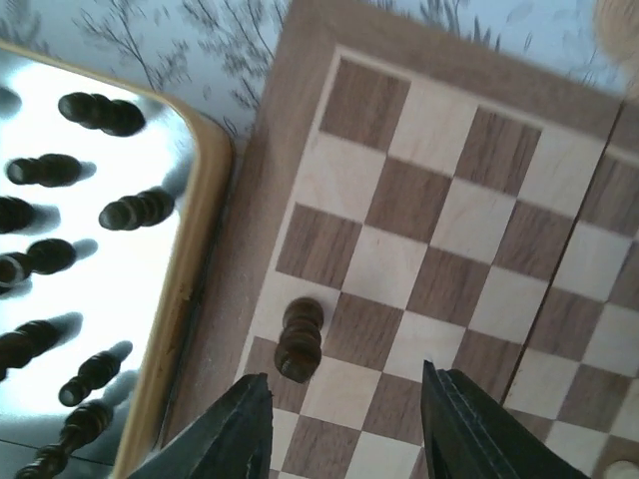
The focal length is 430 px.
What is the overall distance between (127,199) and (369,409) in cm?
13.8

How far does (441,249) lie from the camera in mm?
183

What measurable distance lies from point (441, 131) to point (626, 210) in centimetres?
9.1

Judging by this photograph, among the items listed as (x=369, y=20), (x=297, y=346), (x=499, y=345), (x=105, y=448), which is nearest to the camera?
(x=297, y=346)

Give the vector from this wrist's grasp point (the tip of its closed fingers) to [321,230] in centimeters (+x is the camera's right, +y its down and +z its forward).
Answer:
(-0.7, -3.9, 8.8)

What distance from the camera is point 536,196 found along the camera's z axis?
0.588 feet

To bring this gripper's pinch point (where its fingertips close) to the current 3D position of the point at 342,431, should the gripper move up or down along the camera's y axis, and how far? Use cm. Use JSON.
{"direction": "down", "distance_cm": 5.5}

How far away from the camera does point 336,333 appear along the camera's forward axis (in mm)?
190

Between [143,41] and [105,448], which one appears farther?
[105,448]

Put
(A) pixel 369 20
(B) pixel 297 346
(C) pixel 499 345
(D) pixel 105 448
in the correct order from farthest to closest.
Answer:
1. (D) pixel 105 448
2. (C) pixel 499 345
3. (A) pixel 369 20
4. (B) pixel 297 346

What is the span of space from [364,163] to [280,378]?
0.337ft

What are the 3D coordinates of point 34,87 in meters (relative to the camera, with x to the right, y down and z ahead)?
(-0.124, -0.066, 0.194)

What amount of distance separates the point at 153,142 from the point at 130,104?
1.8 centimetres

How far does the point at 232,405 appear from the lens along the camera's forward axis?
0.076 meters

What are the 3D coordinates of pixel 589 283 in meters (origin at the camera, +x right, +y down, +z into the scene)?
(0.123, 0.020, 0.186)

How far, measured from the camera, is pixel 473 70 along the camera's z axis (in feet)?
0.562

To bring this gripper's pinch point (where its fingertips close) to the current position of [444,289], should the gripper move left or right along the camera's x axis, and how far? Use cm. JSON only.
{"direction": "right", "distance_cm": 4.8}

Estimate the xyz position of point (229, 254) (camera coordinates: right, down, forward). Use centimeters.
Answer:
(-3.8, 0.7, 18.5)

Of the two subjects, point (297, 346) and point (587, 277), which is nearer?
point (297, 346)

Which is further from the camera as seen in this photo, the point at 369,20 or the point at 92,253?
the point at 92,253

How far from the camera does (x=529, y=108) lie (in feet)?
0.569

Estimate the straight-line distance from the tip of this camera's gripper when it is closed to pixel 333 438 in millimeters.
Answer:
119

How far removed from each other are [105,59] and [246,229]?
100mm

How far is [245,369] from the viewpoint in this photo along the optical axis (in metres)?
0.193

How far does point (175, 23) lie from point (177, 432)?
7.24 inches

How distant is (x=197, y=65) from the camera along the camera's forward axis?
196 mm

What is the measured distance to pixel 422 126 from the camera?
17.5cm
